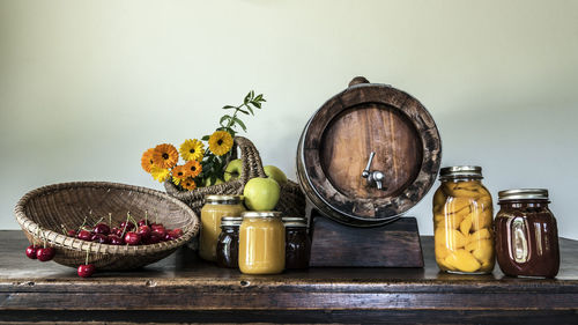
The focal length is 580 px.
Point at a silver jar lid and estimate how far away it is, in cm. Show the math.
Pixel: (524, 194)
Edges: (498, 194), (547, 193)
Size in the image = √((547 − 498)² + (194 − 193)²) = 49 px
Physical size ≈ 7.7 cm
Distance = focal length × physical size / size in the image = 580 × 7.7 / 49 = 91.1 cm
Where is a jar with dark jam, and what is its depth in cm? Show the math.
Pixel: (526, 234)
Edges: (519, 190), (533, 275)
Size in the image = √((533 − 519)² + (275 − 190)²) = 86 px
Physical size ≈ 13.6 cm
Distance = focal length × physical size / size in the image = 580 × 13.6 / 86 = 91.7 cm
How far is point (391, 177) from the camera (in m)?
1.025
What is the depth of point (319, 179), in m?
1.008
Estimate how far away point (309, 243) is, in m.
1.074
